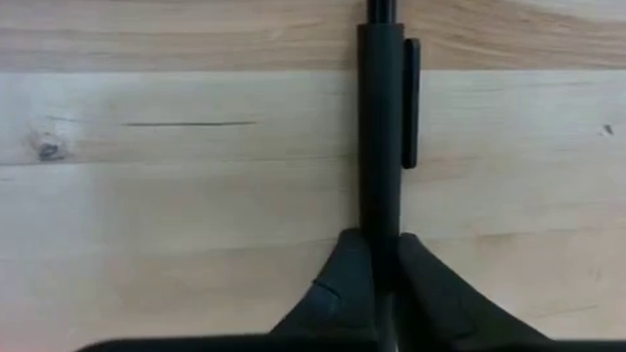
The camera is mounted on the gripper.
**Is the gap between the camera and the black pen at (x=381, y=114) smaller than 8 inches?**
Yes

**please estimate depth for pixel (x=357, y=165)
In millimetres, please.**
95 millimetres

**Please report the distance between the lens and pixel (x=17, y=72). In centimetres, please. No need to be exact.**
9 centimetres

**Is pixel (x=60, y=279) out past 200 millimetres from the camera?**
No

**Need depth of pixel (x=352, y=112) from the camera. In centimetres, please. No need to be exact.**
9 centimetres

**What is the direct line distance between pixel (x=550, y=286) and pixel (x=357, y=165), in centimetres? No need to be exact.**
6 centimetres

